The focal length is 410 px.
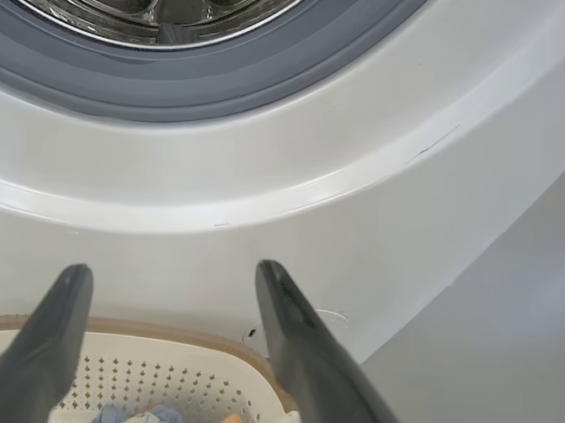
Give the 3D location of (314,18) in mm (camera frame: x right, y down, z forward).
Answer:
(17, -107, 236)

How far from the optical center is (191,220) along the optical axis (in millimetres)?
287

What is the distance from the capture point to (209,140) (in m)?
0.255

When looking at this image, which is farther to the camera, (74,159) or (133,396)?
(133,396)

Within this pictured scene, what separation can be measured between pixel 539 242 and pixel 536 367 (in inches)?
11.21

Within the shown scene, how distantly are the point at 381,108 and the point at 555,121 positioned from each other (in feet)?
0.323

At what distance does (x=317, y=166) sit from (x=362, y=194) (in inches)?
1.35

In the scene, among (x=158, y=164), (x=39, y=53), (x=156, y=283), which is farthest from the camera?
(x=156, y=283)

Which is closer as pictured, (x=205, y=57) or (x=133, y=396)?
(x=205, y=57)

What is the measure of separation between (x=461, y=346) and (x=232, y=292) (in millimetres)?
378

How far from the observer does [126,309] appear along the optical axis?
34.4 cm

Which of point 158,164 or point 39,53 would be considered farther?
point 158,164

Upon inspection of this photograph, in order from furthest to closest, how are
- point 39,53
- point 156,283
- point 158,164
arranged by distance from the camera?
1. point 156,283
2. point 158,164
3. point 39,53

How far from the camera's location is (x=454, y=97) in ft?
0.863

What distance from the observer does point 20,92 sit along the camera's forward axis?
7.97 inches

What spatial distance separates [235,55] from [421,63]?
0.102m

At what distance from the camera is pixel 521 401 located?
569 millimetres

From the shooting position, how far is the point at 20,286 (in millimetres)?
293

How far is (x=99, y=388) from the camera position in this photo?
1.168 feet

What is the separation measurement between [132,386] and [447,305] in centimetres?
45.7

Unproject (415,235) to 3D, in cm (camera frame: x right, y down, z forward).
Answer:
(9.5, 1.8, 33.4)

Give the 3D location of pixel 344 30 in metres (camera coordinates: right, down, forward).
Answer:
(0.032, -0.094, 0.226)

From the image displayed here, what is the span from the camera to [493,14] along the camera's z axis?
0.232 metres
